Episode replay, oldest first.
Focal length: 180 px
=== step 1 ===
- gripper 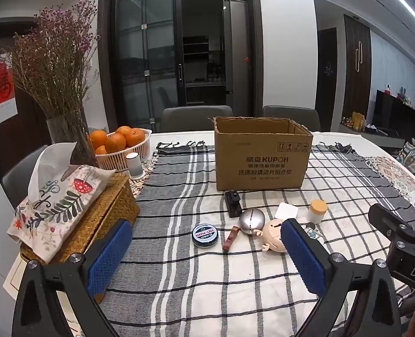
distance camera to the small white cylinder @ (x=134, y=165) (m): 0.491
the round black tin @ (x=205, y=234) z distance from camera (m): 0.309
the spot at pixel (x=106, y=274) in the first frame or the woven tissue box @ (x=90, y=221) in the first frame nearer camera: spot at pixel (x=106, y=274) in the first frame
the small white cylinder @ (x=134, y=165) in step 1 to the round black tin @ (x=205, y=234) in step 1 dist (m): 0.302
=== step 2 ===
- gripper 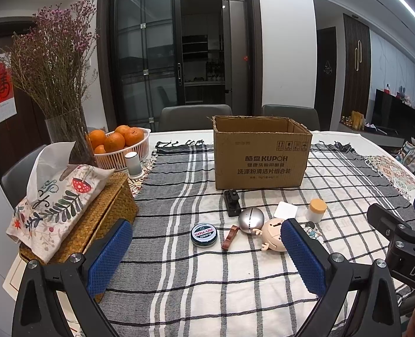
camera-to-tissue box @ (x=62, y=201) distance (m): 0.209
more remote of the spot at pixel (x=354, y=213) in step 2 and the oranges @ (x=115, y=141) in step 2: oranges @ (x=115, y=141) in step 2
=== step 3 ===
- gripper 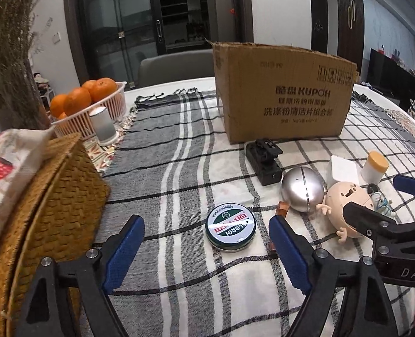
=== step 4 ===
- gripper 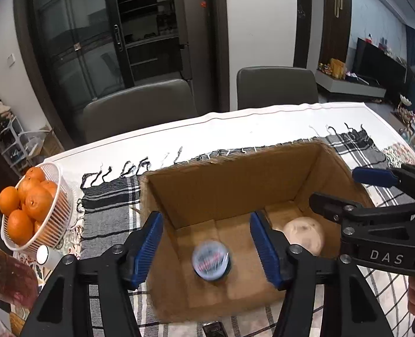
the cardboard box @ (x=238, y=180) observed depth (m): 0.225
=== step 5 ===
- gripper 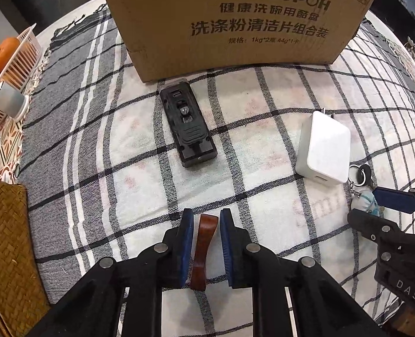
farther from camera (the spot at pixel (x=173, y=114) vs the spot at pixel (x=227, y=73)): spot at pixel (x=227, y=73)
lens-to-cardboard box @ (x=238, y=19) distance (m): 0.100
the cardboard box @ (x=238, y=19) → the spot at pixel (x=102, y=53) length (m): 0.183
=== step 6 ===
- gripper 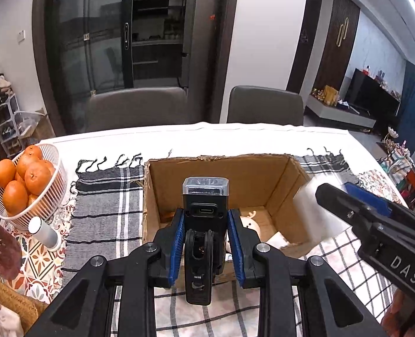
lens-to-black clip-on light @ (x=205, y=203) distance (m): 0.106
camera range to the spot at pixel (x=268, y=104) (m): 0.668
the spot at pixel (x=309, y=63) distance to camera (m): 2.177
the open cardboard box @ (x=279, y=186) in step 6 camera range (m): 0.318
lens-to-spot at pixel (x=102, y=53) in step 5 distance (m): 0.174
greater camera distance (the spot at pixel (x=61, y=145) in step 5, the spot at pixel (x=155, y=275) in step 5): spot at pixel (x=61, y=145) in step 5
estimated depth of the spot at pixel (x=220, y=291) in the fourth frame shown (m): 0.215
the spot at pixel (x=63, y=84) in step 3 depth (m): 1.152
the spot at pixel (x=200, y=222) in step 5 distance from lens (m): 0.111
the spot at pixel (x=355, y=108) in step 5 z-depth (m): 0.152
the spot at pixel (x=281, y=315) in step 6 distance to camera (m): 0.040
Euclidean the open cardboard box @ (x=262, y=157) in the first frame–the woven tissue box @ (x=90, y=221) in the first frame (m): 0.364
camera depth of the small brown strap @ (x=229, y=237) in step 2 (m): 0.300
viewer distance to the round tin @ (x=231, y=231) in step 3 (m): 0.156
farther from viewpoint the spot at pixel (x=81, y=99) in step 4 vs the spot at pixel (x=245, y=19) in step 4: spot at pixel (x=81, y=99) in step 4
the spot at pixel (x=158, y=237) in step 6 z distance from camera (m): 0.087
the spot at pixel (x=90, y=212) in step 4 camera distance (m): 0.321
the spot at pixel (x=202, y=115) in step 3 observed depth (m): 0.370
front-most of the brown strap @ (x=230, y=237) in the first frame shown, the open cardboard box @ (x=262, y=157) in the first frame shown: brown strap
